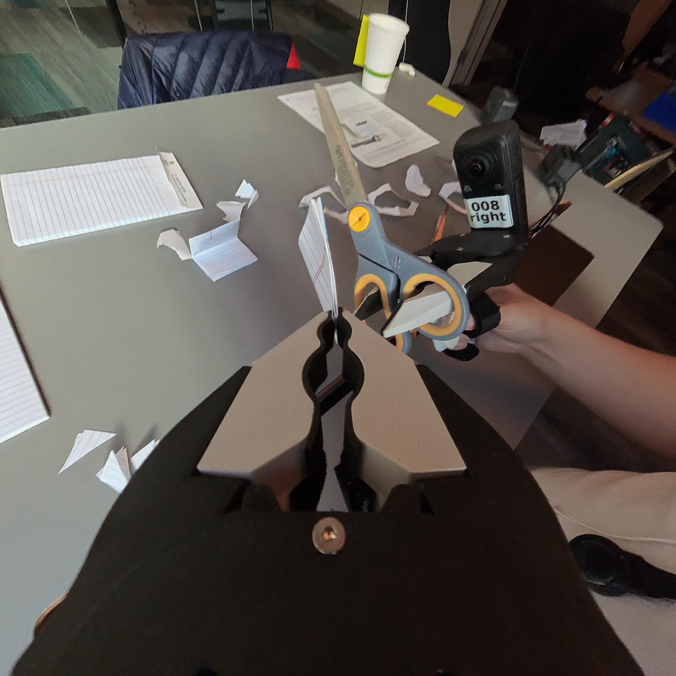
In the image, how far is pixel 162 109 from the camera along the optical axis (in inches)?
19.17

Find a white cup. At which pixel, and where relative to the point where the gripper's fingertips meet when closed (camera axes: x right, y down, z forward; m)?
(382, 51), offset (0.095, -0.599, 0.453)

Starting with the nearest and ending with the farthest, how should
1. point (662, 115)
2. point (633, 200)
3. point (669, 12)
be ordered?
point (633, 200)
point (662, 115)
point (669, 12)

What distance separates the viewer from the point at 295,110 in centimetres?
56.3

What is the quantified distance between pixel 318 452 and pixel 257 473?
0.210 metres

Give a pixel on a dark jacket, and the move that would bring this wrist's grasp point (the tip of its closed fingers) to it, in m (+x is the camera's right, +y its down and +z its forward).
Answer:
(201, 66), offset (-0.355, -0.693, 0.585)

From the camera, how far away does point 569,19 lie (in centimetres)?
201.7

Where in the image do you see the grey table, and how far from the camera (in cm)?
[146, 347], 28.5 cm

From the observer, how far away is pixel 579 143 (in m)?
2.206

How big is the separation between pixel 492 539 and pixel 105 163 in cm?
56.7

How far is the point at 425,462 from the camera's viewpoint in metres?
0.066

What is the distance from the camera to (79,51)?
2.437 meters

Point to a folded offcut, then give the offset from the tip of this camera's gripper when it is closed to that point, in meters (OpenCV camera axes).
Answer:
[223, 252], offset (-0.144, -0.093, 0.205)

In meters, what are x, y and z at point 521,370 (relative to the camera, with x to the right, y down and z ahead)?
(0.228, 0.040, 0.351)

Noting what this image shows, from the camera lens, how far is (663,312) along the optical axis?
6.811ft

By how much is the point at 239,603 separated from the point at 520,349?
32.9 centimetres

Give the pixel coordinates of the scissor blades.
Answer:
[340, 146]

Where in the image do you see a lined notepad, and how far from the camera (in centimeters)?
(91, 198), 36.1 centimeters

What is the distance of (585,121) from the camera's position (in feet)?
7.065

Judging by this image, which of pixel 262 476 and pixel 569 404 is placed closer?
pixel 262 476

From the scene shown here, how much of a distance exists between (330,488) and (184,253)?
314mm

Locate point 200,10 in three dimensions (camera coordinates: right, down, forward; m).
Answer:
(-0.971, -2.321, 2.007)

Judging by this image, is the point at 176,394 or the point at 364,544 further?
the point at 176,394
